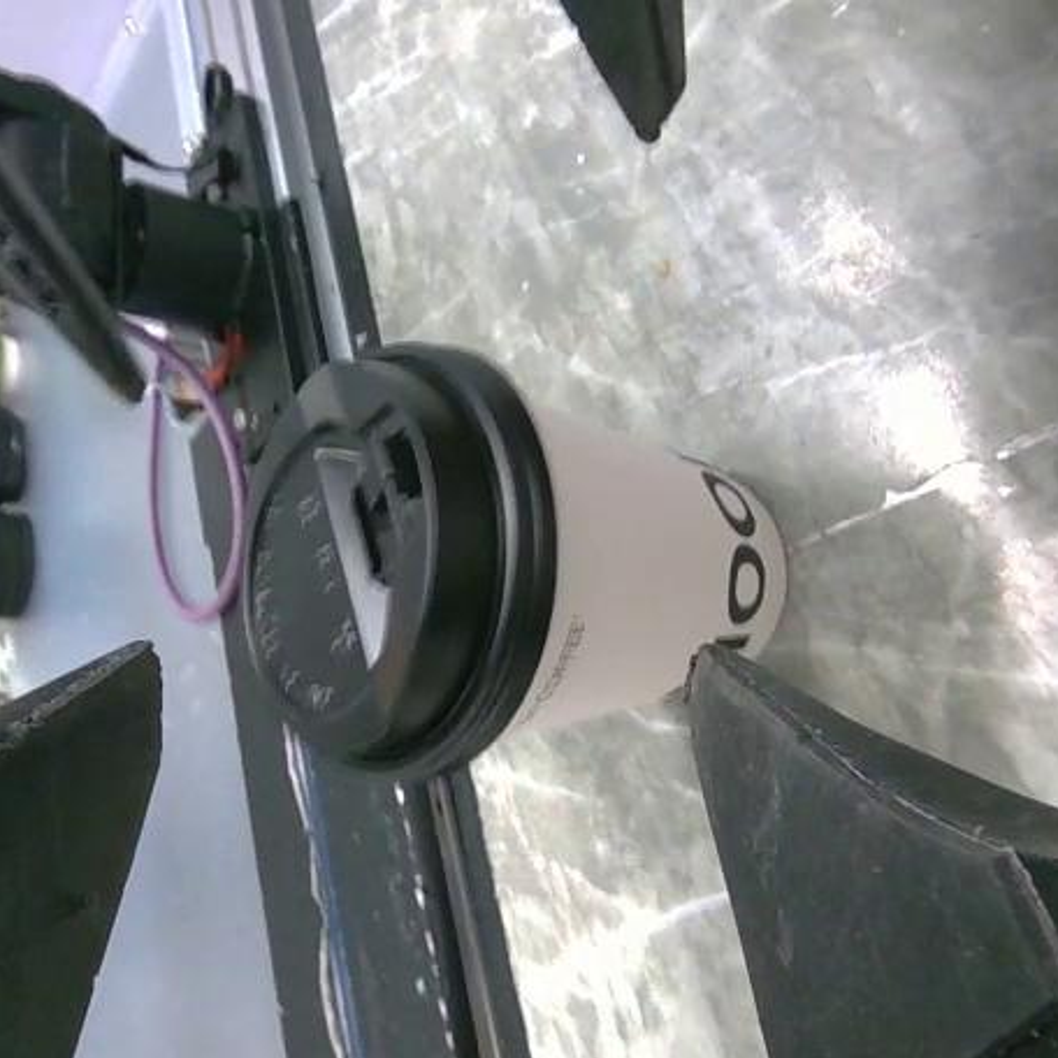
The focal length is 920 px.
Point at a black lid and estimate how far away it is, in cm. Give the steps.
Position in the image: (381, 558)
Edge pixels: (381, 360), (381, 769)
Size in pixels = 769 - 360 = 409 px
True size ≈ 7.7 cm
Distance = focal length * true size / size in pixels = 920 * 7.7 / 409 = 17.3 cm
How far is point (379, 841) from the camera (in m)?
0.361
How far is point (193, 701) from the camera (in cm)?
49.0
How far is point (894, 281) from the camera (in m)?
0.219
